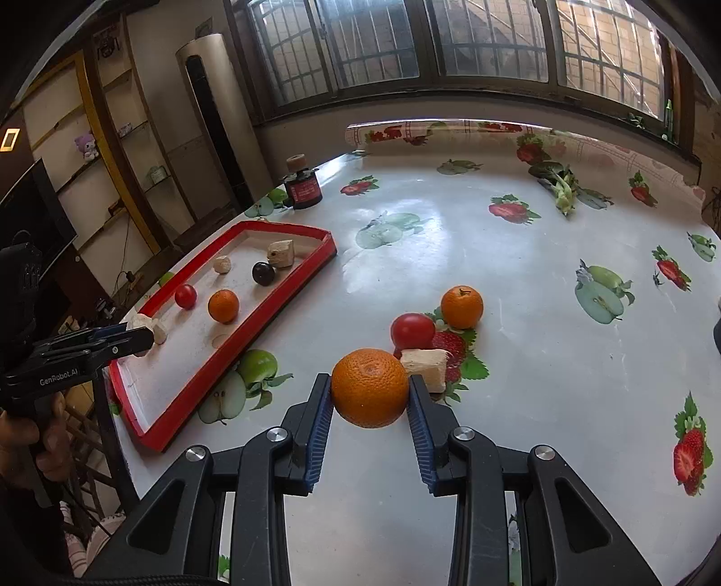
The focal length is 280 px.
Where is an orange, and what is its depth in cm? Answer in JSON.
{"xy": [369, 381], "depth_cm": 10.8}
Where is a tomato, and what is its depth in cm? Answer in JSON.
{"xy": [411, 330], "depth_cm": 19.8}
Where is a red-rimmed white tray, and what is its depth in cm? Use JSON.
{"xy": [158, 387], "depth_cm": 23.2}
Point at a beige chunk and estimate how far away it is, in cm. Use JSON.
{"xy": [281, 255], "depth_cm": 30.1}
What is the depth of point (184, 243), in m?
1.31
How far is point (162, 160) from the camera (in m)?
1.35
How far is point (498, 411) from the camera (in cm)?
16.6
